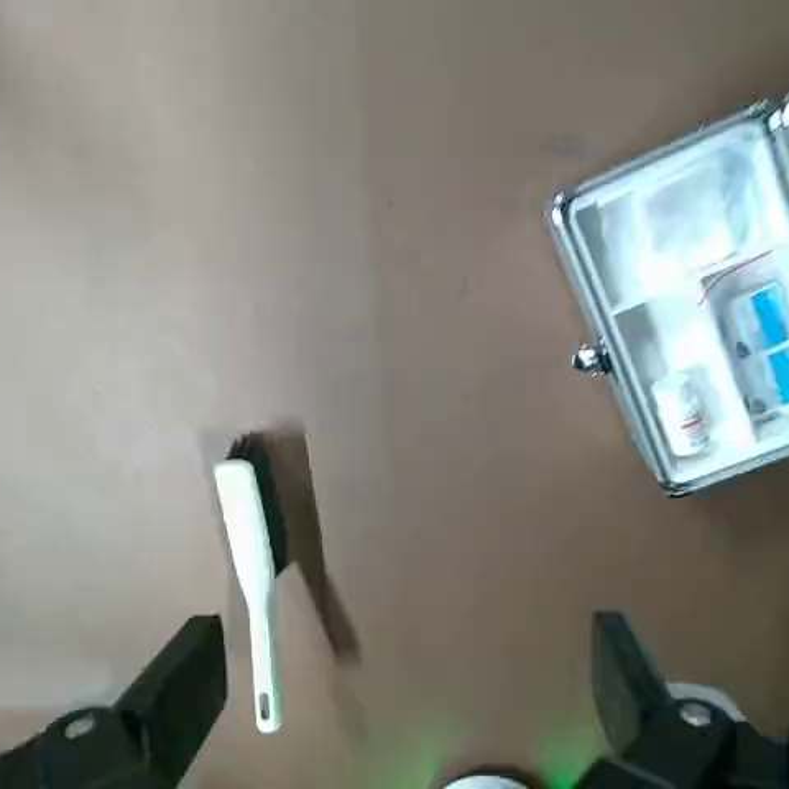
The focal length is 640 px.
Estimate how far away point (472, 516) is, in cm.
64.5
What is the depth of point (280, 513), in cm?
66.0
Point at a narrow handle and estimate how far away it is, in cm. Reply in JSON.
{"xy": [262, 641], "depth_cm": 62.5}
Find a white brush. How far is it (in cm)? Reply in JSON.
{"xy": [237, 480], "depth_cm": 60.2}
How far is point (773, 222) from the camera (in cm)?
45.9
